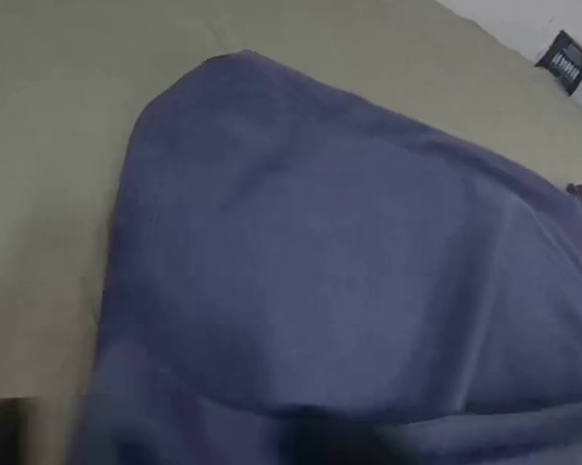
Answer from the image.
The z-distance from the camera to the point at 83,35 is 8.9 inches.
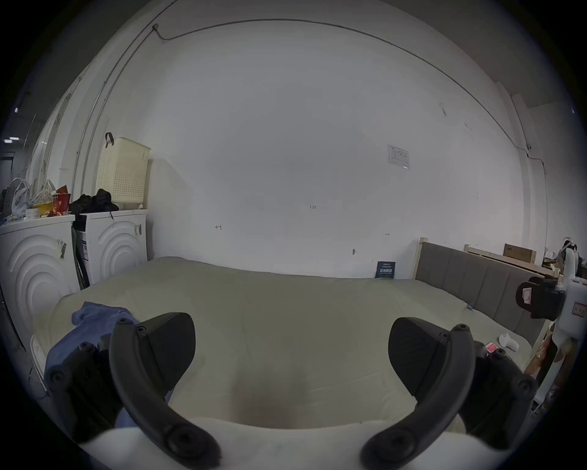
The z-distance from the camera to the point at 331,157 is 43.9 inches.
